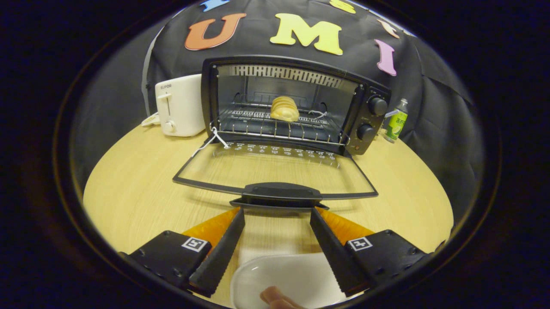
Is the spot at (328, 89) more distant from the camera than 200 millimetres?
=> yes
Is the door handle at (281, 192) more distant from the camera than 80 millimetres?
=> yes
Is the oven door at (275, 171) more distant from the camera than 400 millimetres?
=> no
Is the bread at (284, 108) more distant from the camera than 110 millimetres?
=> yes
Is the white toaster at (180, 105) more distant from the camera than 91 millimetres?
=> yes
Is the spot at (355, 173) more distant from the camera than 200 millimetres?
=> yes
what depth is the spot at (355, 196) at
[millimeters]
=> about 139 millimetres
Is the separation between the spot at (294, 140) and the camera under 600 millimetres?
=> yes
